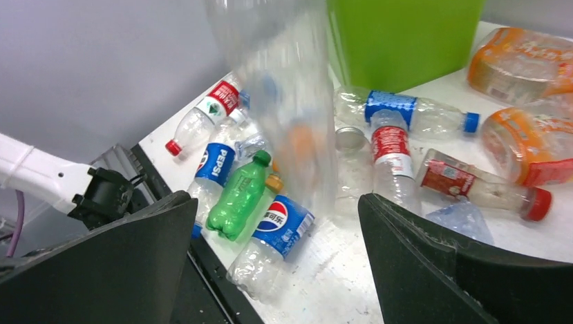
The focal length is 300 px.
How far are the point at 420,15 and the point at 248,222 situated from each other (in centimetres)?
42.4

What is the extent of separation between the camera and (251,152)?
0.54 m

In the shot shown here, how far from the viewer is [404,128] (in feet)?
1.44

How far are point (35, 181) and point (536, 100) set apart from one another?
0.72m

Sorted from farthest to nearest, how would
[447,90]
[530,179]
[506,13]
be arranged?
[506,13]
[447,90]
[530,179]

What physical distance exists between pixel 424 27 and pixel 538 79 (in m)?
0.18

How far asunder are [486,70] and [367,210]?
470mm

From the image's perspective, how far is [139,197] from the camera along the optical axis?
58.8cm

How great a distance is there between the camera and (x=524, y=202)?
0.36m

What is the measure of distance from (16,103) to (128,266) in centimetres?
69.4

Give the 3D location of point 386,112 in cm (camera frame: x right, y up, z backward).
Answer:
(15.3, 7.5, -46.1)

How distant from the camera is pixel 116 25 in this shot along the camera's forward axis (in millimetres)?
608

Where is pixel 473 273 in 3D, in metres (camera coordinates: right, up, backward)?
(0.040, -0.024, -0.064)

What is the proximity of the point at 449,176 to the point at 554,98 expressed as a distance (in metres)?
0.19

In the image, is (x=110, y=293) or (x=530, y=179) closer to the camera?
(x=110, y=293)

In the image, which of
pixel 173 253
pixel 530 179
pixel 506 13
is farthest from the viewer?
pixel 506 13

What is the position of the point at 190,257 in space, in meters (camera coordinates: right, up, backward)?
(-0.159, -0.158, -0.493)

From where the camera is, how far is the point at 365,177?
486mm

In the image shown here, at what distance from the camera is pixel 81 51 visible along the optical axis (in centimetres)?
59.2

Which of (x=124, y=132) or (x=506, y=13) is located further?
(x=124, y=132)

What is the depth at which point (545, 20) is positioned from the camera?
0.55m

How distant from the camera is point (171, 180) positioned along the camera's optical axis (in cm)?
61.4

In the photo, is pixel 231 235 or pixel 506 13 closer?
pixel 231 235
